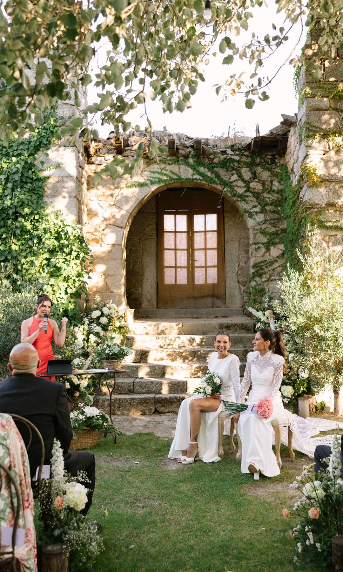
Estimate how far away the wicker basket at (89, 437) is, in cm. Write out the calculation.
Edges: (70, 448), (103, 432)
Actual size ≈ 38.3 cm
Size in pixels = √((103 - 70)² + (448 - 432)²) = 37 px
Focal length ≈ 470 px
Distance = focal length · actual size / size in pixels = 470 · 38.3 / 37 = 486.5 cm
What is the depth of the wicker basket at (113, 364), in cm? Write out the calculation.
Edges: (101, 361), (122, 360)
Actual size ≈ 26.5 cm
Size in pixels = √((122 - 101)² + (361 - 360)²) = 21 px
Distance = focal length · actual size / size in pixels = 470 · 26.5 / 21 = 593.1 cm
